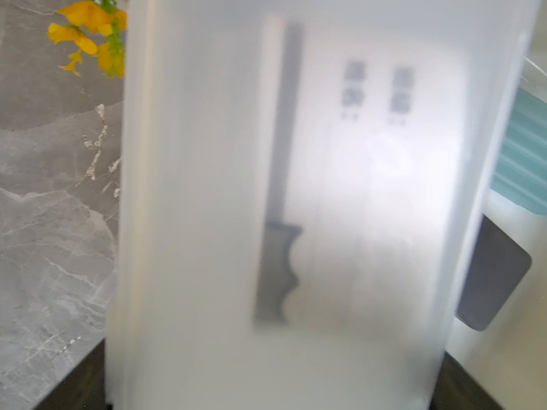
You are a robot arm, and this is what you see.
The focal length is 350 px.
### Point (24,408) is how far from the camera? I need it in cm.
Approx. 28.6 cm

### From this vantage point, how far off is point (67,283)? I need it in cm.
Approx. 28.6 cm

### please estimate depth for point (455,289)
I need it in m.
Approx. 0.074 m

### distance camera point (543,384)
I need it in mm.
Approx. 255 mm

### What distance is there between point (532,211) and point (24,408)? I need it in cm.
Approx. 43.8 cm

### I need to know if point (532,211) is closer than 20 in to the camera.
Yes

